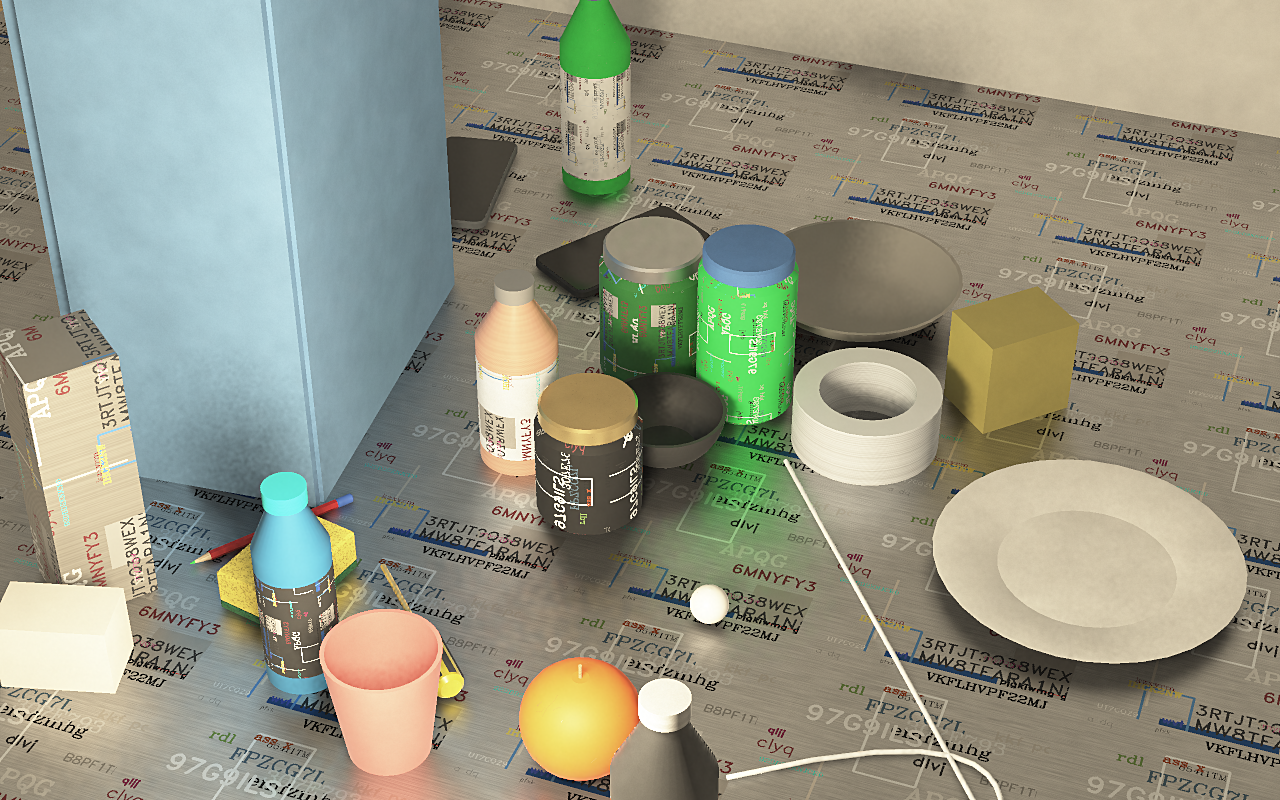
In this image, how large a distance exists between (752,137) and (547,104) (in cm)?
20.8

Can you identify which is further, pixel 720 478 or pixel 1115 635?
pixel 720 478

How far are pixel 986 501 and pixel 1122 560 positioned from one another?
0.362ft

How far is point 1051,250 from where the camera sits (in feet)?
6.500

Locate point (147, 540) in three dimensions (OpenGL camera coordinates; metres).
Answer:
(-0.350, -0.100, -1.588)

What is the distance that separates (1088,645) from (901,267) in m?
0.486

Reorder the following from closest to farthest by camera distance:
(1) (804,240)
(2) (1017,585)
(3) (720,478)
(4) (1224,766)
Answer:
(4) (1224,766) → (2) (1017,585) → (3) (720,478) → (1) (804,240)

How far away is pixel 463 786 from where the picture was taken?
1464 millimetres

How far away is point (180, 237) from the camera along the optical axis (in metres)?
1.572

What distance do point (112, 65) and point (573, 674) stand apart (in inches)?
20.16

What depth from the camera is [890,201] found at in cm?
204.7

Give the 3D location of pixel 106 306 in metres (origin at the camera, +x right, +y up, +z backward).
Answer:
(-0.389, 0.068, -1.629)

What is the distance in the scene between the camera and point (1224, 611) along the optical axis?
158.0 centimetres

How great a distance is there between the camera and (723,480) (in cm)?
172.0

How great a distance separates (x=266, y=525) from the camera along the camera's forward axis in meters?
1.462

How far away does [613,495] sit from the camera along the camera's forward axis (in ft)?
5.392

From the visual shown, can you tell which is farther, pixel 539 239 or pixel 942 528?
pixel 539 239

